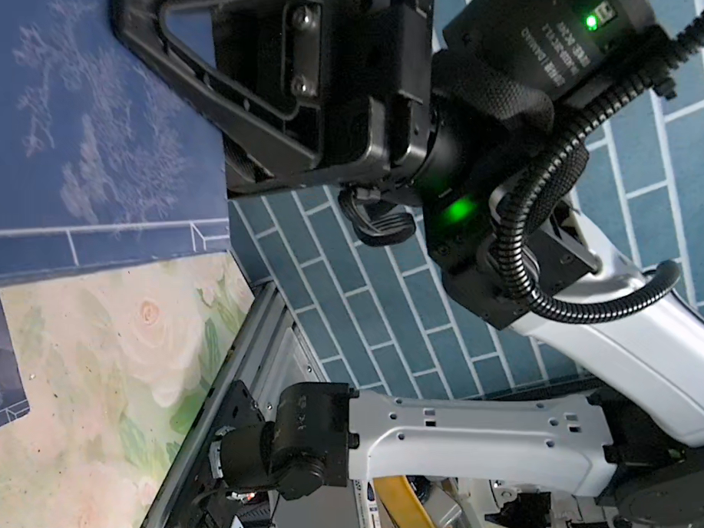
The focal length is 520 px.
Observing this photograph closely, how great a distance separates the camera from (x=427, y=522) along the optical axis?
2.974 feet

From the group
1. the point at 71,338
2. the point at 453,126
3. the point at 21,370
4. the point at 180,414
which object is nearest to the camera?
the point at 453,126

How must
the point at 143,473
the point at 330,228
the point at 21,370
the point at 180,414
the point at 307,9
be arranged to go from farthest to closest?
1. the point at 330,228
2. the point at 180,414
3. the point at 143,473
4. the point at 21,370
5. the point at 307,9

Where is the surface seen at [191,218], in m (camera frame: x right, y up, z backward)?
(-0.052, 0.013, -0.162)

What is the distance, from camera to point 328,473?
0.42m

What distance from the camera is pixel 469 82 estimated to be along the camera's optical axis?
9.52 inches

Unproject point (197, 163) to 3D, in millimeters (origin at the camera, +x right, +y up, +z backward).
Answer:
(-50, 30, -165)

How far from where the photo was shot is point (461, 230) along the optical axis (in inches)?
11.07

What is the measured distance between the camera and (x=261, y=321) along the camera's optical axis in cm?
68.1

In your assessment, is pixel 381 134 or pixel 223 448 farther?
pixel 223 448

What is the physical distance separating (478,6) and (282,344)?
0.53 metres

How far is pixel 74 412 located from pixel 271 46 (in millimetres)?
305

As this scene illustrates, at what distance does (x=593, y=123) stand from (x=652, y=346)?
0.15 metres

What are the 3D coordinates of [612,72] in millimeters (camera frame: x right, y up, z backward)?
(89, 62, -234)

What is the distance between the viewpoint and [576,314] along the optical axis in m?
0.30

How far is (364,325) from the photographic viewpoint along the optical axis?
79.1cm

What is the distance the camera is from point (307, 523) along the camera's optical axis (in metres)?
0.64

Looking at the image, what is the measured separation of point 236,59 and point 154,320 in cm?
35.3

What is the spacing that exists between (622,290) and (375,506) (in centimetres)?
63.2

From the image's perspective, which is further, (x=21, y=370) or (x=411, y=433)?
(x=411, y=433)

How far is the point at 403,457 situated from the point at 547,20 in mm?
312

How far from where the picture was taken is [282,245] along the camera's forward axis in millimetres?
750

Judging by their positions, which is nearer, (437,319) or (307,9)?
(307,9)
